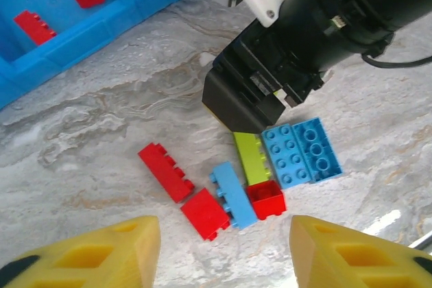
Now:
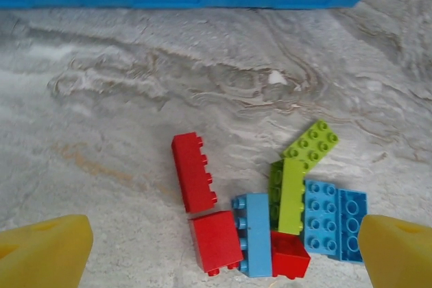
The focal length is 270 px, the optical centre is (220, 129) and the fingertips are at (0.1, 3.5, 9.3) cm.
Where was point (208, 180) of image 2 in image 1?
[178, 173]
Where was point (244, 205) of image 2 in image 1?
[214, 178]
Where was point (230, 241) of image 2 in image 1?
[214, 210]
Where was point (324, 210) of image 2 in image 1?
[286, 149]
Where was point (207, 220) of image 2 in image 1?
[190, 203]
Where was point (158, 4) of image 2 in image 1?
[81, 56]
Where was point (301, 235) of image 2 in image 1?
[275, 178]
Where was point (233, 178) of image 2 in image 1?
[205, 159]
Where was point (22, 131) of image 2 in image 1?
[38, 202]
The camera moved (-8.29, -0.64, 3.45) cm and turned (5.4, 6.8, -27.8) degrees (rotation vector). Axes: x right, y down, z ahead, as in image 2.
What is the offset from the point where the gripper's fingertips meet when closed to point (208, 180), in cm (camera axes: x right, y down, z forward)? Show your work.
Same point in image 1: (178, 173)
Lens distortion: small
Without the rotation = (178, 173) rotated by (-5.4, -6.8, 27.8) degrees = (122, 166)
Parallax in x = 122 - 208 = -86 px
Pixels from centre = 122 - 220 = -98 px
Depth = (focal length · move right - pixels from centre · move ahead) / parallax = (270 · (-8.29) - (-98) · 3.45) / (-86) = (-2238.3 - (-338.1)) / (-86) = -1900.2 / (-86) = 22.1 cm
Right of the camera = (x - centre x) · depth / focal length = (208 - 220) · 22.1 / 270 = -1.0 cm
Down from the camera = (y - centre y) · depth / focal length = (180 - 129) · 22.1 / 270 = 4.2 cm
Offset = (right, down, depth) - fingertips = (-1.0, 4.2, 22.1) - (0.1, 3.5, 9.3) = (-1.1, 0.7, 12.8) cm
Would the fingertips close on that exact spot? no
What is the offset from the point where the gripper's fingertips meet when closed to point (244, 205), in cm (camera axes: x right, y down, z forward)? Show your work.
Same point in image 1: (214, 178)
Lens distortion: small
Without the rotation = (214, 178) rotated by (-5.4, -6.8, 27.8) degrees = (153, 188)
Parallax in x = 153 - 244 = -91 px
Pixels from centre = 153 - 220 = -67 px
Depth = (focal length · move right - pixels from centre · move ahead) / parallax = (270 · (-8.29) - (-67) · 3.45) / (-91) = (-2238.3 - (-231.15)) / (-91) = -2007.15 / (-91) = 22.1 cm
Right of the camera = (x - centre x) · depth / focal length = (244 - 220) · 22.1 / 270 = 2.0 cm
Down from the camera = (y - centre y) · depth / focal length = (205 - 129) · 22.1 / 270 = 6.2 cm
Offset = (right, down, depth) - fingertips = (2.0, 6.2, 22.1) - (0.1, 3.5, 9.3) = (1.9, 2.7, 12.8) cm
Would the fingertips close on that exact spot? no
